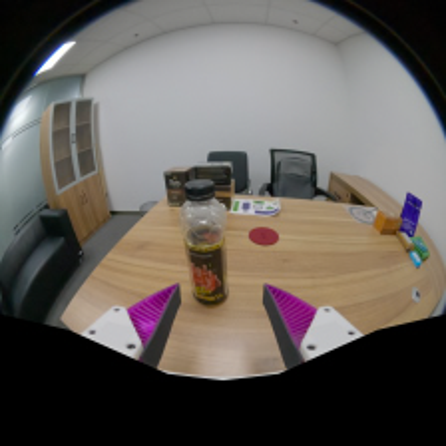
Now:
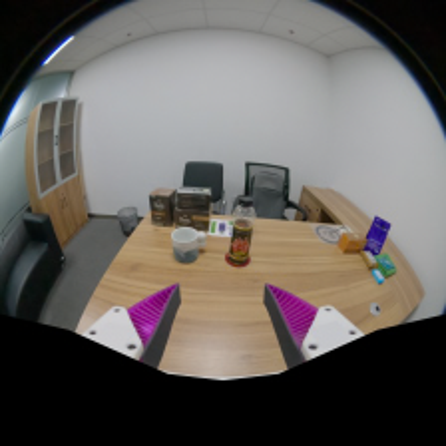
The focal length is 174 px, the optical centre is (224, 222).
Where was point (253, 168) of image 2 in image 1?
[278, 154]
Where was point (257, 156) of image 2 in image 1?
[280, 144]
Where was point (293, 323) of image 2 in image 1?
on the gripper
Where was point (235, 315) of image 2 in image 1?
[260, 302]
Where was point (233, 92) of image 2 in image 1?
[251, 81]
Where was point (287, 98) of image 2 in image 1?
[305, 84]
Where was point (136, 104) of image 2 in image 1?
[153, 99]
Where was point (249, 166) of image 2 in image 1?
[274, 152]
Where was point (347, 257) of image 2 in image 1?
[384, 238]
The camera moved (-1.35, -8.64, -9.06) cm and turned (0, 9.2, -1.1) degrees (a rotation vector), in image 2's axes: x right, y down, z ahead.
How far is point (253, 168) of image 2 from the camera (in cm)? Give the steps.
Same point in image 1: (278, 154)
Lens distortion: too large to triangulate
Depth ≈ 151.4 cm
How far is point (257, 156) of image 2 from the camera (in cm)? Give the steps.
Same point in image 1: (280, 144)
Lens distortion: too large to triangulate
Depth ≈ 178.9 cm
